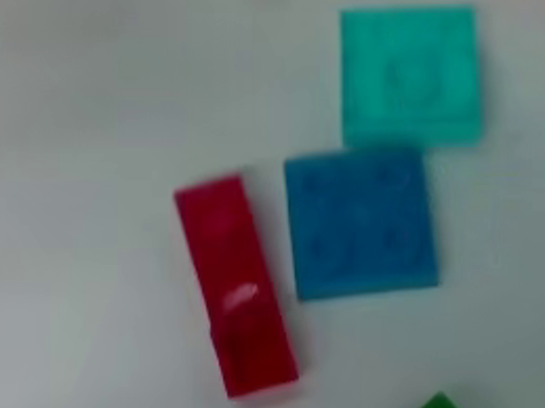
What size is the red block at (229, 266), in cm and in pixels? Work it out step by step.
True size: about 4.8 cm
Edges: (206, 185), (264, 387)
Size in pixels = sqrt((264 - 206)^2 + (387 - 185)^2) = 210 px
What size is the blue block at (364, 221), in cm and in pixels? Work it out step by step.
True size: about 3.1 cm
Edges: (291, 230), (429, 214)
Size in pixels = sqrt((429 - 291)^2 + (230 - 214)^2) = 139 px
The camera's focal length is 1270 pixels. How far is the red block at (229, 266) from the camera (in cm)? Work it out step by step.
Depth = focal length * true size / size in pixels = 1270 * 4.8 / 210 = 29.0 cm
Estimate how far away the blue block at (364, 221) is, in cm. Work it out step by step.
Depth = focal length * true size / size in pixels = 1270 * 3.1 / 139 = 28.3 cm
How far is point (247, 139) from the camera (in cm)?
30.2
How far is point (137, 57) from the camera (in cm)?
31.2
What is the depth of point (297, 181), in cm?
28.7
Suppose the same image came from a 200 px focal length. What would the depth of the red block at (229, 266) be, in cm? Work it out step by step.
Depth = focal length * true size / size in pixels = 200 * 4.8 / 210 = 4.6 cm
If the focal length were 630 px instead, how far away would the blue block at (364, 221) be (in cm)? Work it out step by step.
Depth = focal length * true size / size in pixels = 630 * 3.1 / 139 = 14.1 cm
